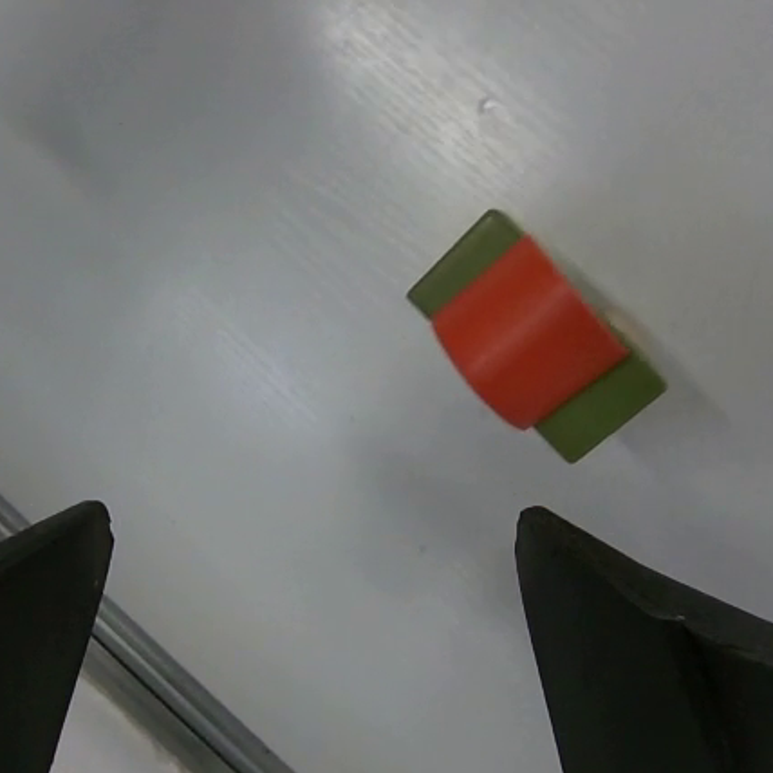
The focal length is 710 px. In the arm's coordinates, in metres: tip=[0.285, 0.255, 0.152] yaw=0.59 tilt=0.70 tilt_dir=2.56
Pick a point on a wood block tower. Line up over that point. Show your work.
Wood block tower: pixel (531, 338)
Spot straight below the gripper: (433, 400)
Gap right in the picture ≈ 0.041 m
Gap up in the picture ≈ 0.036 m
Picture right, in the arm's axes = (cos(yaw), sin(yaw)) = (cos(0.59), sin(0.59)) = (0.831, 0.556)
Picture up, in the arm's axes = (-sin(yaw), cos(yaw)) = (-0.556, 0.831)
Move = gap right × picture right + gap up × picture up = 0.041 × (0.831, 0.556) + 0.036 × (-0.556, 0.831) = (0.014, 0.053) m
Target = tip + move = (0.285, 0.255) + (0.014, 0.053) = (0.299, 0.308) m
Length of the move = √(0.014² + 0.053²) = 0.055 m
Lined up already (within 0.02 m)? 0.055 ≥ 0.02, so no
